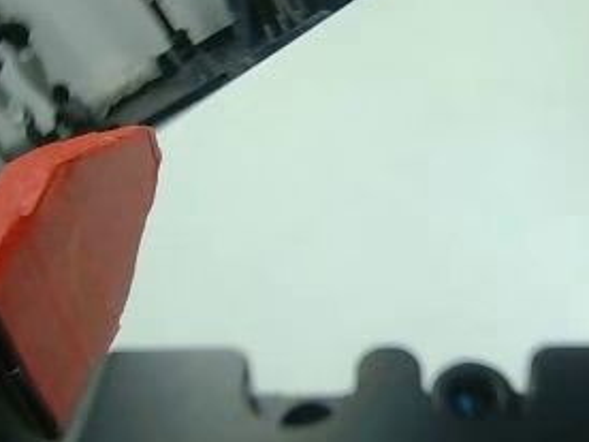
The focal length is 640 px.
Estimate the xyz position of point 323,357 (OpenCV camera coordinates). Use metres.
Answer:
(0.014, 0.064, 0.304)

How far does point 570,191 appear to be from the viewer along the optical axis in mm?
301

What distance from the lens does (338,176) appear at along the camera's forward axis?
0.456m

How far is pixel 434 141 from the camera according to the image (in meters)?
0.416

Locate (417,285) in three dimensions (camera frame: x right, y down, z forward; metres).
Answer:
(0.060, 0.031, 0.308)

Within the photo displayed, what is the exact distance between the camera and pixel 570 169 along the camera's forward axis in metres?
0.315

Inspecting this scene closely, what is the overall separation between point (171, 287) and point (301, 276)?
4.69 inches

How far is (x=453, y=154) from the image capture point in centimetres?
39.1

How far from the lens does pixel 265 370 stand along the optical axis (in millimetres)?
320

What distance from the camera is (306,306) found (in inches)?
13.60

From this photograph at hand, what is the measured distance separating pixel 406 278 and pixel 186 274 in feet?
0.622

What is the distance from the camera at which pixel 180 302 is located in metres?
0.430

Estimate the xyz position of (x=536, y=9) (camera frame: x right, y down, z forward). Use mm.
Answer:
(201, -177, 510)

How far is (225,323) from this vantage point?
37.7 centimetres
